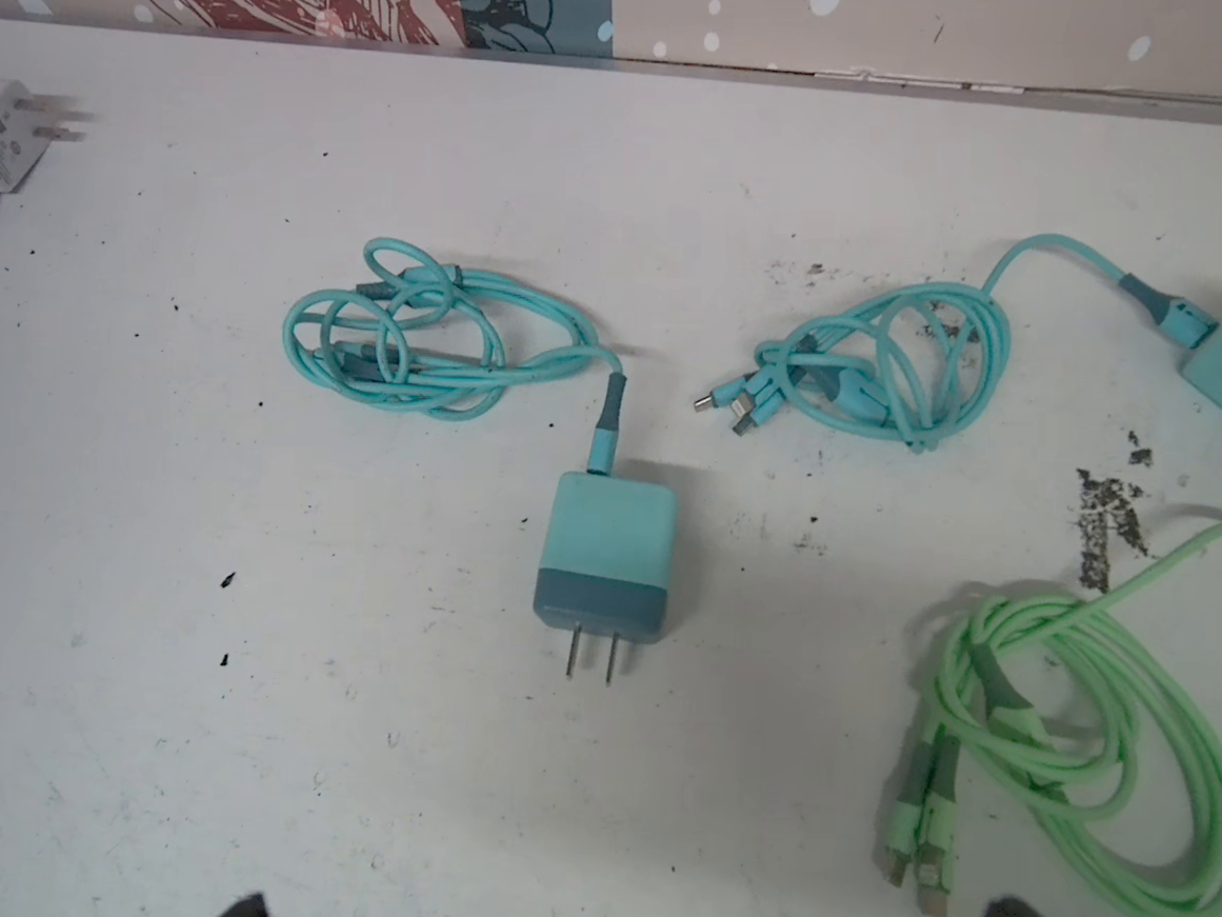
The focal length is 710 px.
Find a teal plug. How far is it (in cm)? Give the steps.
Position in the image: (608, 550)
Edges: (550, 515), (673, 540)
Size in pixels = sqrt((673 - 550)**2 + (540 - 515)**2) = 126 px
Real size ~ 4.0 cm
Distance = focal length * real size / size in pixels = 710 * 4.0 / 126 = 22.5 cm
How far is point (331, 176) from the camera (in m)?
0.34
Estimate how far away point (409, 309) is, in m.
0.30
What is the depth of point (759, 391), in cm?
25.8
